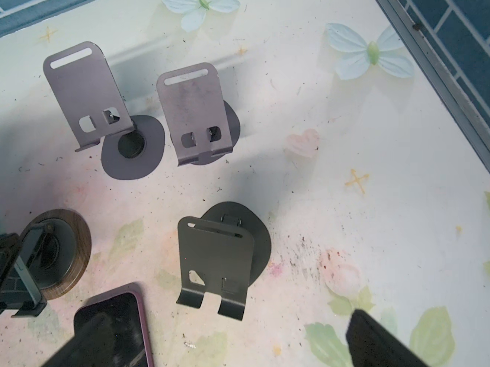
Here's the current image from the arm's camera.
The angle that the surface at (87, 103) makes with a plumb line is 49°.
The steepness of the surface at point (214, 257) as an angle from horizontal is 50°.
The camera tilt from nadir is 18°.
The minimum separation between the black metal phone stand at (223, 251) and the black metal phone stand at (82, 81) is 9 cm.
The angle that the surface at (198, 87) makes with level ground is 43°.
